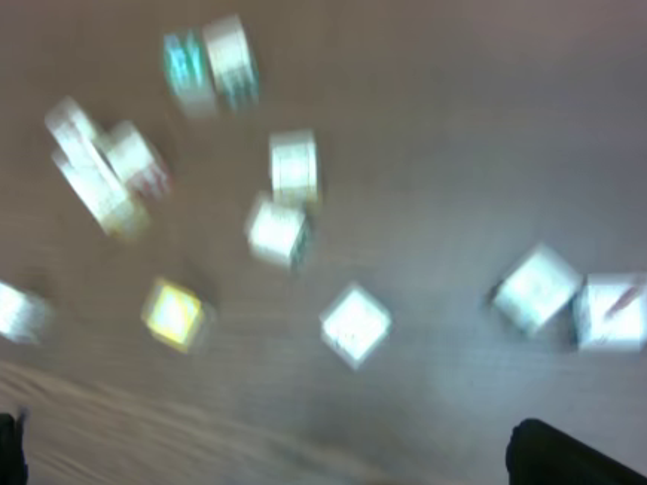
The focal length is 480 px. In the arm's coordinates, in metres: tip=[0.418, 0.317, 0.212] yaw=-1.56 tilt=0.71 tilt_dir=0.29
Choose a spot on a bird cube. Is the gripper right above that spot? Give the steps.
Bird cube: at (615, 305)
Spot straight below the gripper: (357, 405)
Error right in the image: about 0.138 m
Error up in the image: about 0.053 m
Image right, in the arm's axes = (cos(yaw), sin(yaw)) = (cos(-1.56), sin(-1.56)) = (0.011, -1.000)
Image up, in the arm's axes = (-sin(yaw), cos(yaw)) = (1.000, 0.011)
Move = error right * image right + error up * image up = 0.138 * (0.011, -1.000) + 0.053 * (1.000, 0.011) = (0.055, -0.137) m
Target = tip + move = (0.418, 0.317) + (0.055, -0.137) = (0.473, 0.180) m
Distance to move = sqrt(0.055^2 + (-0.137)^2) = 0.148 m
Lined up (within 0.02 m)? 0.148 >= 0.02, so no
